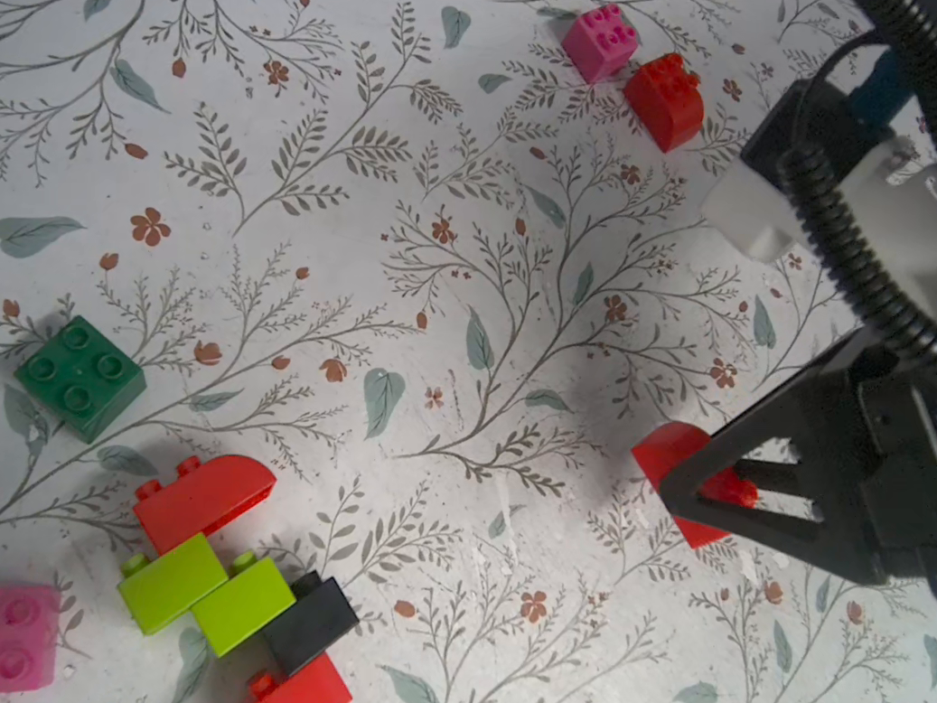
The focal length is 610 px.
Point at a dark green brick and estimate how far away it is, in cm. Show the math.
Pixel: (82, 378)
Edge pixels: (47, 343), (118, 413)
Size in the image = sqrt((118 - 47)**2 + (413 - 343)**2) = 100 px
Physical size ~ 3.6 cm
Depth = focal length * physical size / size in the image = 610 * 3.6 / 100 = 22.0 cm
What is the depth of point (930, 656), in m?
0.344
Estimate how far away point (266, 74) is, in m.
0.309
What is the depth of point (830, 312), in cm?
39.4
